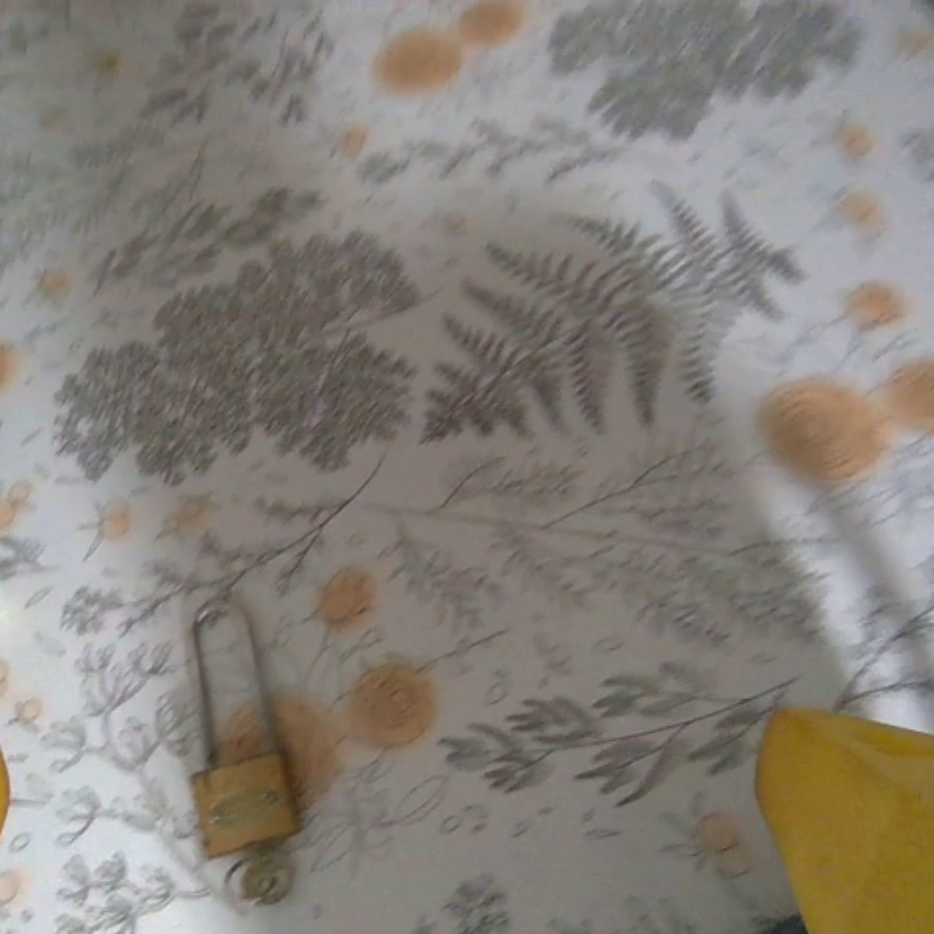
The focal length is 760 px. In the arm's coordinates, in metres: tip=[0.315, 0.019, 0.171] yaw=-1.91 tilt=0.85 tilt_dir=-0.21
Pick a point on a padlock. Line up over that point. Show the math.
Padlock: pixel (246, 806)
Spot straight below the gripper: (449, 776)
Gap right in the picture ≈ -0.062 m
Gap up in the picture ≈ -0.008 m
Picture right, in the arm's axes = (cos(yaw), sin(yaw)) = (cos(-1.91), sin(-1.91)) = (-0.333, -0.943)
Picture up, in the arm's axes = (-sin(yaw), cos(yaw)) = (0.943, -0.333)
Move = gap right × picture right + gap up × picture up = -0.062 × (-0.333, -0.943) + (-0.008) × (0.943, -0.333) = (0.013, 0.061) m
New position = tip + move = (0.315, 0.019) + (0.013, 0.061) = (0.328, 0.080) m
Length of the move = √(0.013² + 0.061²) = 0.062 m
Lined up to begin with (within 0.02 m)? 0.062 ≥ 0.02, so no
